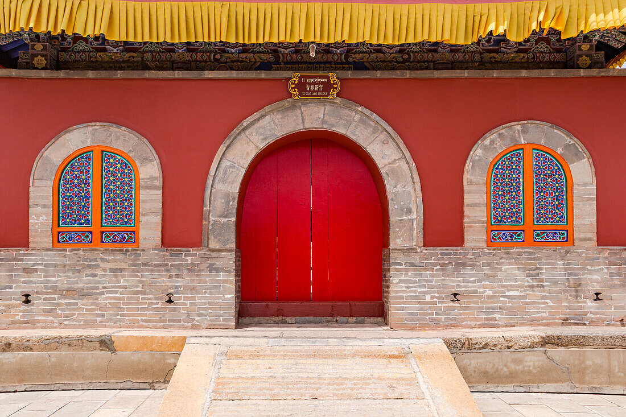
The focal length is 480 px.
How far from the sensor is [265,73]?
5.34m

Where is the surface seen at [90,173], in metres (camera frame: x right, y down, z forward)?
(-2.43, -0.38, 5.25)

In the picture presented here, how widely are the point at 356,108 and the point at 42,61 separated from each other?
354 centimetres

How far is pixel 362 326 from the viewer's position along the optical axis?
5465 mm

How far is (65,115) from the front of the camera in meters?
5.30

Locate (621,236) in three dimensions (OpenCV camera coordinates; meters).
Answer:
(3.37, 0.30, 5.26)

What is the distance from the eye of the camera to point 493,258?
5203mm

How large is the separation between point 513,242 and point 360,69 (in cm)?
259

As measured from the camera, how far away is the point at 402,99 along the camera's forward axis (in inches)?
211

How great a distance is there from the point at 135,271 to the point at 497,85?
14.6 ft

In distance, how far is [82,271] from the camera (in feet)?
16.9

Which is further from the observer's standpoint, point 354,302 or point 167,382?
point 354,302

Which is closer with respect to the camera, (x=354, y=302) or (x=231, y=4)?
(x=231, y=4)

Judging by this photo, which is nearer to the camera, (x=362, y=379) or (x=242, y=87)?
(x=362, y=379)

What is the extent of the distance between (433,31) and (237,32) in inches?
71.8

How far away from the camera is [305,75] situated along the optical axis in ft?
17.6

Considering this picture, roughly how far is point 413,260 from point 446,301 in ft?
1.85

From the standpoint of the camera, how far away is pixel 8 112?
208 inches

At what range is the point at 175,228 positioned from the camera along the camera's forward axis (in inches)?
207

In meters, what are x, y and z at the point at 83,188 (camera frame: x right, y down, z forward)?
(-2.49, -0.22, 5.24)

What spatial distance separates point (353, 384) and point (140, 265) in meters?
2.59
